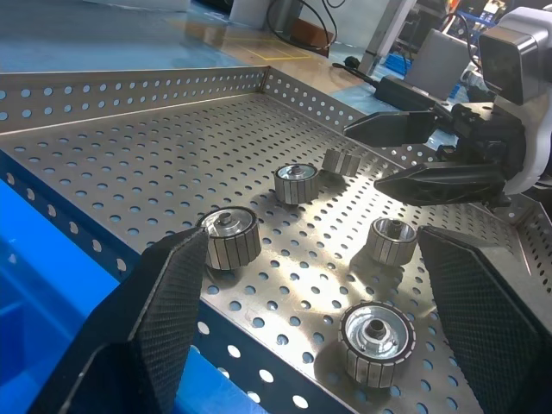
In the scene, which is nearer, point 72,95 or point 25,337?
point 25,337

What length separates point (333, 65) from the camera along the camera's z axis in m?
0.933

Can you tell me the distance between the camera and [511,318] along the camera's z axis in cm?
6.3

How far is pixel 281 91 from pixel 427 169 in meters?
0.345

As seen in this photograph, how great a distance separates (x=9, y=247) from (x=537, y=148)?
0.283 metres

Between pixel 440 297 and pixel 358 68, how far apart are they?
101.5 centimetres

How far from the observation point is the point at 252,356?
0.139 metres

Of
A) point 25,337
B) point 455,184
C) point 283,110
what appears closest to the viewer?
point 25,337

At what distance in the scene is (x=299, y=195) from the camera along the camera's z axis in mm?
264

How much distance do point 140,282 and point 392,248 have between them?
8.04 inches

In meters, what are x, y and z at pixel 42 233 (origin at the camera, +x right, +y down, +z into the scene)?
(-0.075, 0.007, 0.107)

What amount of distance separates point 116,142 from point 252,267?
159mm

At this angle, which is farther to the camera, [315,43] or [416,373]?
[315,43]

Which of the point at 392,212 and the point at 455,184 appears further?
the point at 392,212

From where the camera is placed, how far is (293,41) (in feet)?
3.449

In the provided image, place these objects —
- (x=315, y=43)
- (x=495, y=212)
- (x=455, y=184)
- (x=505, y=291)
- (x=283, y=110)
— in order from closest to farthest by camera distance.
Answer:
(x=505, y=291) < (x=455, y=184) < (x=495, y=212) < (x=283, y=110) < (x=315, y=43)

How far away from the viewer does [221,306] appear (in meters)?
0.176

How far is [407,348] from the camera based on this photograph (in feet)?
0.523

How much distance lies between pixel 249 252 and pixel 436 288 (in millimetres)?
114

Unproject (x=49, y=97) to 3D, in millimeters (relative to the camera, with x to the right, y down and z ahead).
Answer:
(-168, -84, 245)

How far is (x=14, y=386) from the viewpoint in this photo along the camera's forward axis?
0.112 meters

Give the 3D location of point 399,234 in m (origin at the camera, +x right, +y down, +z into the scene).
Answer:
(0.090, 0.018, 0.250)

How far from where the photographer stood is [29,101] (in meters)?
0.235
